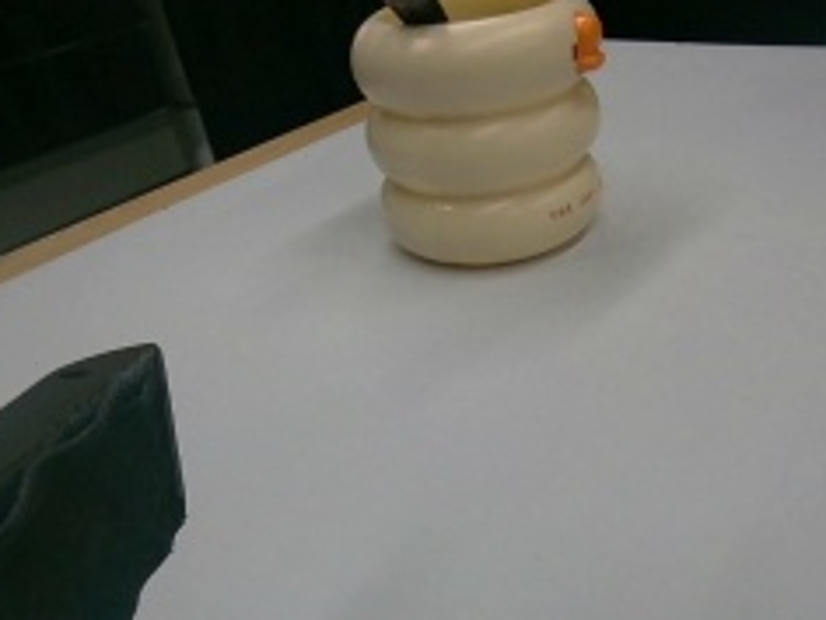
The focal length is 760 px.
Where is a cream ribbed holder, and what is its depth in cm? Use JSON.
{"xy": [484, 120], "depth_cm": 30.1}
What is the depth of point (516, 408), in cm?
25.9
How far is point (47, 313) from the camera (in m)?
0.365
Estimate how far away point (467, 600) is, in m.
0.195
